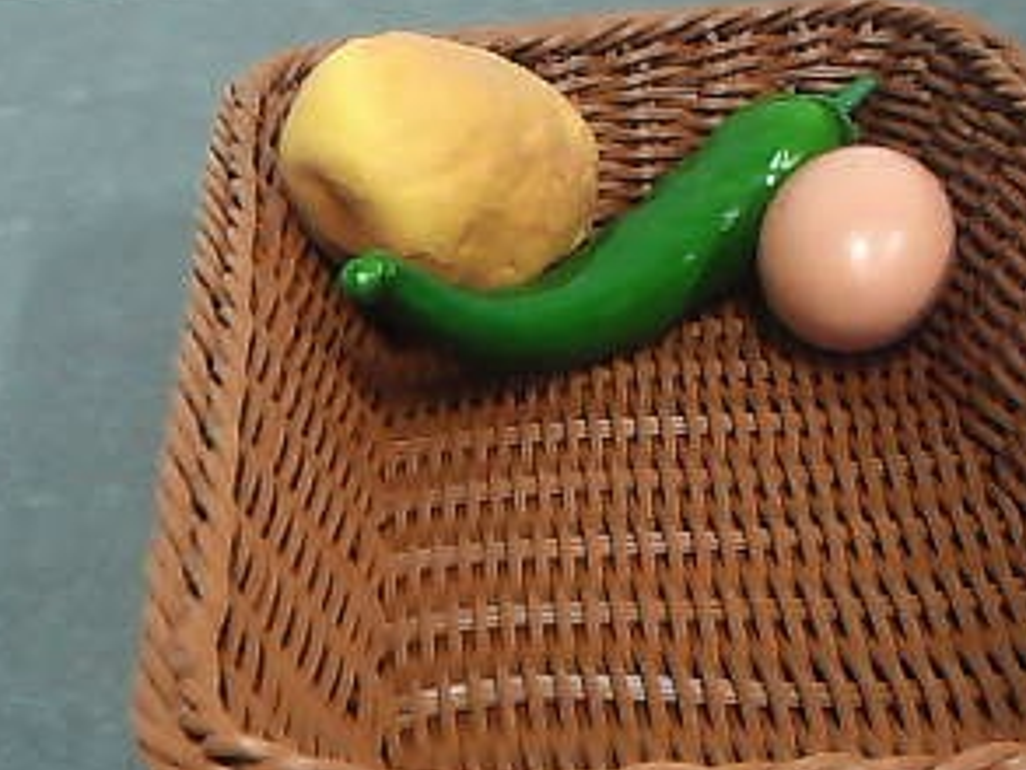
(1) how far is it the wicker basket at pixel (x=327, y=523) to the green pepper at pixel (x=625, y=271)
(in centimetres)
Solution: 11.1cm
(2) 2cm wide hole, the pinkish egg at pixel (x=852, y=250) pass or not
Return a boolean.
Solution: false
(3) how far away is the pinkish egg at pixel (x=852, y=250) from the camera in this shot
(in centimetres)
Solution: 35.3cm
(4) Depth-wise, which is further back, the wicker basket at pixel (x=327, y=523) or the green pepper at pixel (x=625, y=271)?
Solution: the green pepper
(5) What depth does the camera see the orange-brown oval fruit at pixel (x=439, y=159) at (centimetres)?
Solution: 34.5cm
